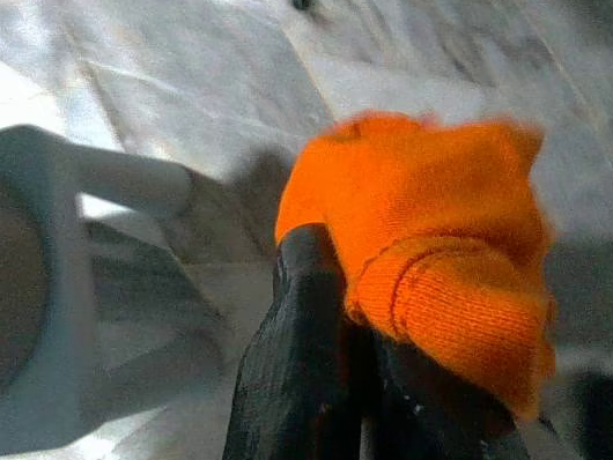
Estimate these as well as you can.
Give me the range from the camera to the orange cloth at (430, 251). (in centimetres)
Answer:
6.0 centimetres
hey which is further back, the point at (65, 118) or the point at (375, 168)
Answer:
The point at (65, 118)
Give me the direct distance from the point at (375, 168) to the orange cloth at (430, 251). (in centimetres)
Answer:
2.0 centimetres
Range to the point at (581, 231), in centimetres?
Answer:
62.7 centimetres
